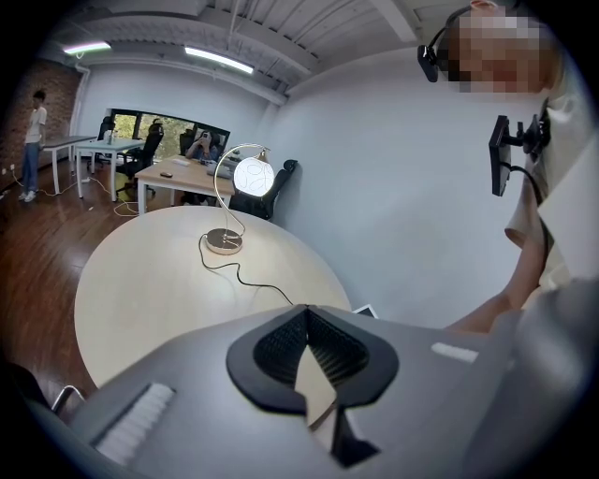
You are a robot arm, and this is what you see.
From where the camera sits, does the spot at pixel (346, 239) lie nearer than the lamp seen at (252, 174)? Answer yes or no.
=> No
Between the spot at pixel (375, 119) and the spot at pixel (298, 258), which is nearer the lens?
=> The spot at pixel (298, 258)
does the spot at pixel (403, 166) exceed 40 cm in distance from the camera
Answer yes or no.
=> Yes
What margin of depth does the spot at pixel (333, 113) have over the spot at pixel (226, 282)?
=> 83.2 cm
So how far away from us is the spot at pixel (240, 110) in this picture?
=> 255.4 cm
